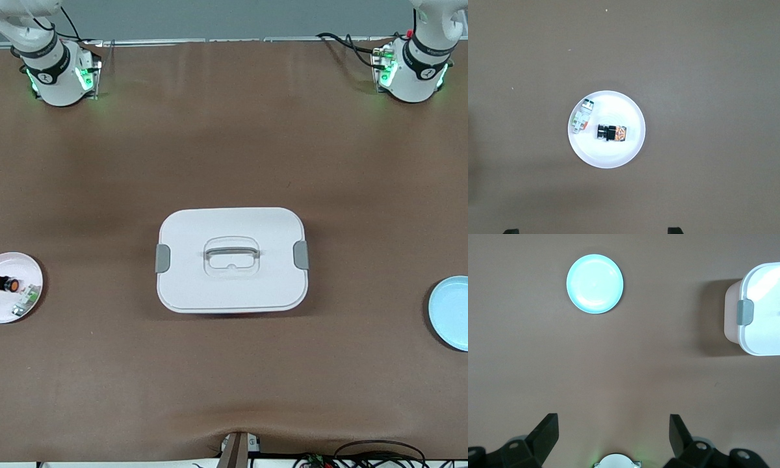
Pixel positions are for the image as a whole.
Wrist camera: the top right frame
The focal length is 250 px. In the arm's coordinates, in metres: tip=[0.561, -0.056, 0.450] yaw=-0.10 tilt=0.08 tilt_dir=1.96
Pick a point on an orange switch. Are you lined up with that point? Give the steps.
Orange switch: at (612, 132)
Where the gripper would land: (610, 156)
Offset right in the picture ≈ 0.005 m
Offset up in the picture ≈ 0.059 m
Picture right, in the arm's axes = (cos(yaw), sin(yaw)) = (cos(-0.10), sin(-0.10)) = (0.995, -0.100)
Picture up, in the arm's axes = (-sin(yaw), cos(yaw)) = (0.100, 0.995)
Move = offset right × picture right + offset up × picture up = 0.005 × (0.995, -0.100) + 0.059 × (0.100, 0.995) = (0.011, 0.058) m
Target = tip + move = (0.561, -0.056) + (0.011, 0.058) = (0.572, 0.002) m
Length of the move = √(0.011² + 0.058²) = 0.059 m
Lined up (within 0.02 m)? 0.059 ≥ 0.02, so no
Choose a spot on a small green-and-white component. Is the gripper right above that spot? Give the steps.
Small green-and-white component: at (581, 119)
Where the gripper would land: (610, 156)
Offset right in the picture ≈ -0.065 m
Offset up in the picture ≈ 0.091 m
Picture right, in the arm's axes = (cos(yaw), sin(yaw)) = (cos(-0.10), sin(-0.10)) = (0.995, -0.100)
Picture up, in the arm's axes = (-sin(yaw), cos(yaw)) = (0.100, 0.995)
Move = offset right × picture right + offset up × picture up = -0.065 × (0.995, -0.100) + 0.091 × (0.100, 0.995) = (-0.056, 0.097) m
Target = tip + move = (0.561, -0.056) + (-0.056, 0.097) = (0.505, 0.041) m
Length of the move = √((-0.056)² + 0.097²) = 0.112 m
Lined up (within 0.02 m)? 0.112 ≥ 0.02, so no
